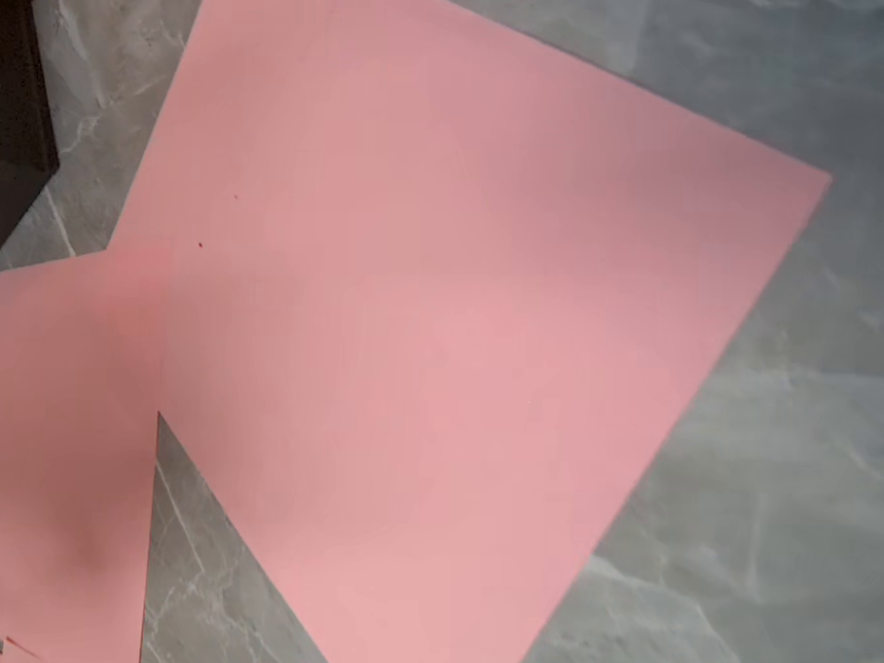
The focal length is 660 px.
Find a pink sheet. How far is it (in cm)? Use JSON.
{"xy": [49, 353], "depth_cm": 38.8}
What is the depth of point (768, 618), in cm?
16.2
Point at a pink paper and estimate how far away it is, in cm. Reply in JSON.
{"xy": [477, 248], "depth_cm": 22.2}
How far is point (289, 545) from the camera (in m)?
0.260
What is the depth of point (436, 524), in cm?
22.1
